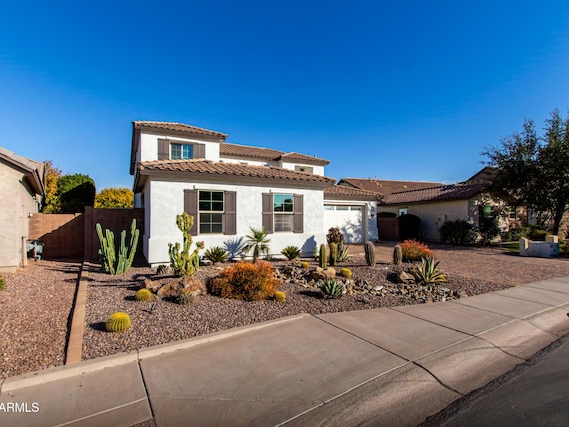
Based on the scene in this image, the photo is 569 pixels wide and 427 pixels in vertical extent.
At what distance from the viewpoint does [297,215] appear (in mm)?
13324

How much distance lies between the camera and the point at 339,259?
12.0 meters

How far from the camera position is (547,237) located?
15.7 meters

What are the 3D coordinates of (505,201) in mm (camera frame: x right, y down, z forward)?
(15106, -815, 20756)

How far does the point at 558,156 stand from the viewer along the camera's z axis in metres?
16.2

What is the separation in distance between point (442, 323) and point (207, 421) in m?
4.53

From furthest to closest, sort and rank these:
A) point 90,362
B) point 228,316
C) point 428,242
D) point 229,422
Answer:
point 428,242 > point 228,316 > point 90,362 > point 229,422

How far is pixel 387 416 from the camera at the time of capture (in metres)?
3.15

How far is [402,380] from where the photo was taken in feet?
12.3

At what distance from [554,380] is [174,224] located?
34.4ft

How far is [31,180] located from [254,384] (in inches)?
477

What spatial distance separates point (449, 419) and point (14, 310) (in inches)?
297

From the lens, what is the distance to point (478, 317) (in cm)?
598

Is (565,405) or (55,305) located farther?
(55,305)

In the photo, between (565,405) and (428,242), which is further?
(428,242)

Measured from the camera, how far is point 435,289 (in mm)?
8093

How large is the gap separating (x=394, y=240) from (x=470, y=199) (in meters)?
5.70

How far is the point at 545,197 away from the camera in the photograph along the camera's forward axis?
17010mm

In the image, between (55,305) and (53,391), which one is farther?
(55,305)

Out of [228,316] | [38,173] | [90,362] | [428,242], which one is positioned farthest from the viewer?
[428,242]

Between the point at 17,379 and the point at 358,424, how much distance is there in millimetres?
3908

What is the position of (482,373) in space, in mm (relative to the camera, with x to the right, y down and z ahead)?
(2596, 2099, 3983)

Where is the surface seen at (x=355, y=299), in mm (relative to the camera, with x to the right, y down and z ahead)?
(1667, 2023, 7162)
